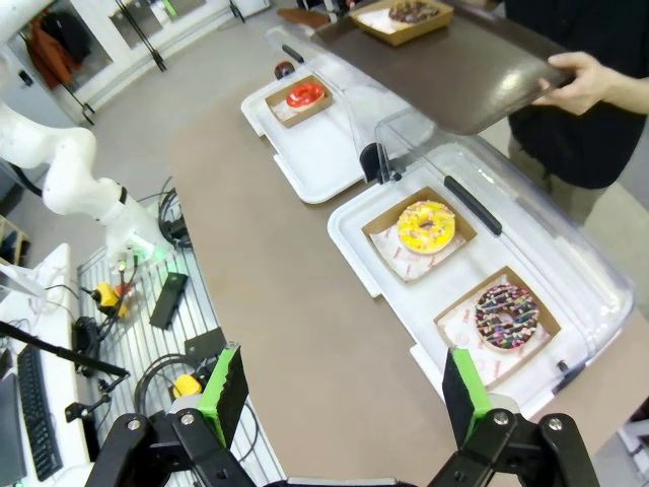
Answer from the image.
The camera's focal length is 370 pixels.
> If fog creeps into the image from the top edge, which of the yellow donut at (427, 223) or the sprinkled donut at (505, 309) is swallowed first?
the yellow donut
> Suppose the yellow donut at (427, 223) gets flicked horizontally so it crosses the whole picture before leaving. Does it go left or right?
left
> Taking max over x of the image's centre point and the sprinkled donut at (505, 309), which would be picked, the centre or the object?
the object
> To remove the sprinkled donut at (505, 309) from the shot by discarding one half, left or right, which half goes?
right
